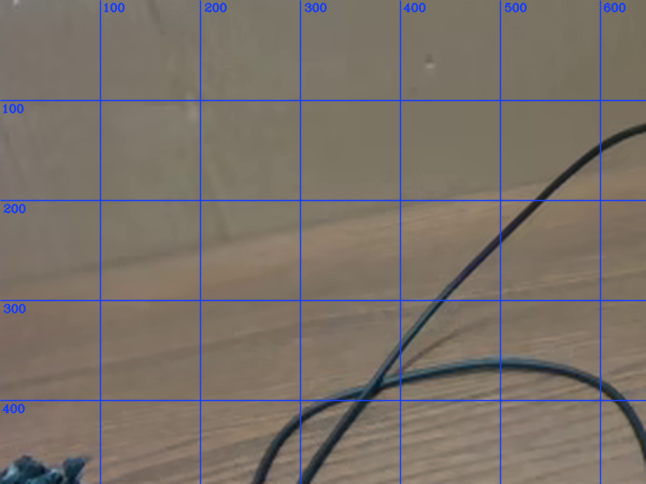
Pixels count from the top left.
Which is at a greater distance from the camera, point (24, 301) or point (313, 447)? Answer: Point (24, 301), I'd say.
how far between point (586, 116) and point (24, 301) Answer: Roughly 47.8 centimetres in a straight line.
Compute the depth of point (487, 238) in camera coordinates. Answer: It's 54.9 centimetres away.
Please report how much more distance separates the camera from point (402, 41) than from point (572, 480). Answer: Estimated 25.6 centimetres.
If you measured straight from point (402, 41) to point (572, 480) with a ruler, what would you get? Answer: The distance is about 36.8 centimetres.
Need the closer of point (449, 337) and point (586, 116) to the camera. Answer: Point (449, 337) is closer to the camera.
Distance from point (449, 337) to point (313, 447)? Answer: I'd say 10.7 centimetres.
